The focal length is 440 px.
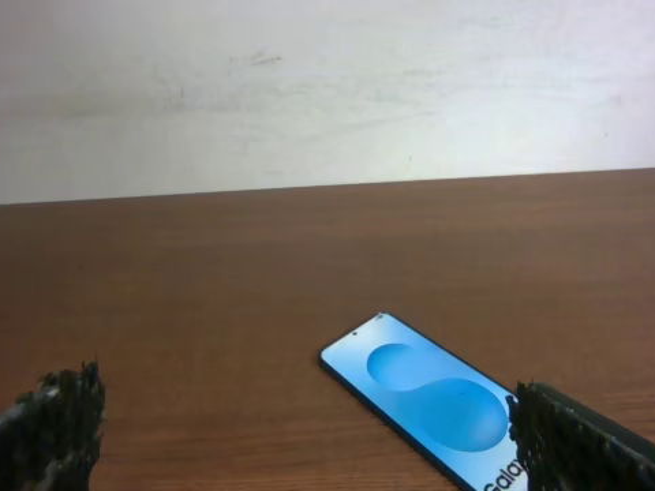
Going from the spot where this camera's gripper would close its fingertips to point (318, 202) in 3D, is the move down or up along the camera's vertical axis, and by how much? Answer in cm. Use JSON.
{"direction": "up", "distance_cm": 9.0}

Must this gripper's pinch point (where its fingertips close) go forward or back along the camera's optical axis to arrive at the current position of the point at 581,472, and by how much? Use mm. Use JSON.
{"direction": "back", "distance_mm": 21}

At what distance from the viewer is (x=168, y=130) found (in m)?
0.59

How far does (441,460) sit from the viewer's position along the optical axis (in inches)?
10.10

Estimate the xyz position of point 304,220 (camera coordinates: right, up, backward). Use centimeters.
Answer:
(-2.8, 3.1, -54.3)

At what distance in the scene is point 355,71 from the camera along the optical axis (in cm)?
55.6

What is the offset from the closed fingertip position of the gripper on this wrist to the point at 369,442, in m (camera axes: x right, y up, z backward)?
(0.029, -0.089, -0.180)

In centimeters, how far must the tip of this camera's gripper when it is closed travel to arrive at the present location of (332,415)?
21.3

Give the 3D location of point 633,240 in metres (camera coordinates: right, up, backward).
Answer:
(0.321, 0.005, -0.468)

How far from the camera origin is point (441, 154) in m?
0.61

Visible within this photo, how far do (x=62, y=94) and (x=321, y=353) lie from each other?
0.49m

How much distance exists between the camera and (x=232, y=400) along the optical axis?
0.31m

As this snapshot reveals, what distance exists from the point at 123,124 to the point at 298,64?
0.24 m

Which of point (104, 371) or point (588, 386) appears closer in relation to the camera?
point (588, 386)

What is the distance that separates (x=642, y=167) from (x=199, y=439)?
26.50 inches

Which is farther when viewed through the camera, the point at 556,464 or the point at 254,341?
the point at 254,341

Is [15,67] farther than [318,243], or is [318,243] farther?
[15,67]

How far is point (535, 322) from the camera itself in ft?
1.20

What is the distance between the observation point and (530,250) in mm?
462

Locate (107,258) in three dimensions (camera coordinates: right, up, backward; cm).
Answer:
(-24.5, -1.4, -48.4)

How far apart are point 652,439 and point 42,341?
0.45 meters

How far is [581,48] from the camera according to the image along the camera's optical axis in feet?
1.79

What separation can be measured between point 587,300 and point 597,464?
0.36 meters

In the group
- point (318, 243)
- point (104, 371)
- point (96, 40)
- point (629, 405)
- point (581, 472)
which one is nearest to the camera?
point (581, 472)

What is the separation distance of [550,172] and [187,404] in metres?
0.57

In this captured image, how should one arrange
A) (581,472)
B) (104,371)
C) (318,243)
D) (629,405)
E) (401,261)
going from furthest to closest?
(318,243) > (401,261) > (104,371) > (629,405) > (581,472)

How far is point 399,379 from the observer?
0.31 meters
